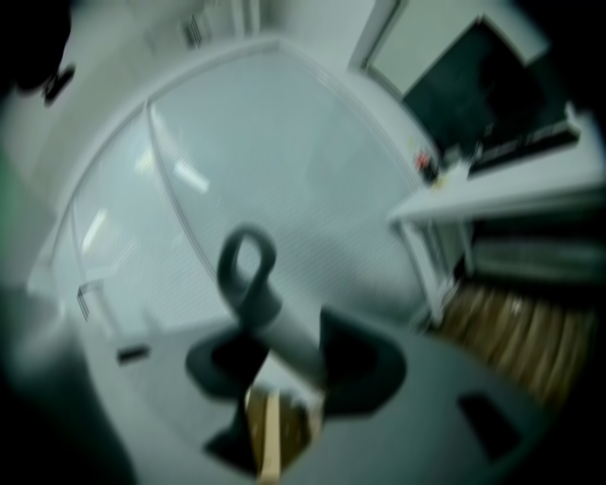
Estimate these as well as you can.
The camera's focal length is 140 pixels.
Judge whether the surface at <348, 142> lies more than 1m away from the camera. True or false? false
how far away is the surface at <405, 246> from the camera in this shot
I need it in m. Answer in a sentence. Looking through the camera, the surface at <405, 246> is about 0.664m away.
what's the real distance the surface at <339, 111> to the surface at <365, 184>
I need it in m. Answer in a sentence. The estimated distance from the surface at <365, 184> to the surface at <339, 111> is 0.458m.
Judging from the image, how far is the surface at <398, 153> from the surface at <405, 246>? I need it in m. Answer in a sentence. Taking depth into account, the surface at <398, 153> and the surface at <405, 246> are 0.526m apart.
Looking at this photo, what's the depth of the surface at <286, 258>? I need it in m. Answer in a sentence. Along the camera's viewing axis, the surface at <286, 258> is 0.594m out.
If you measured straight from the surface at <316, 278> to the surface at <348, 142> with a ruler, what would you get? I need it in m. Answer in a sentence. The real-world distance between the surface at <316, 278> and the surface at <348, 142> is approximately 0.695m.
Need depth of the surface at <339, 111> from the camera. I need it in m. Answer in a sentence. The camera sees the surface at <339, 111> at a depth of 0.615m.
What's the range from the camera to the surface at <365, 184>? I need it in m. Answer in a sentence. The camera sees the surface at <365, 184> at a depth of 0.633m.
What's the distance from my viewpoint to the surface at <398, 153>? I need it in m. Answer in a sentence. In camera coordinates, the surface at <398, 153> has a depth of 0.637m.
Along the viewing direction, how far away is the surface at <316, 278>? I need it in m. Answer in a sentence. The surface at <316, 278> appears at a camera distance of 0.611m.
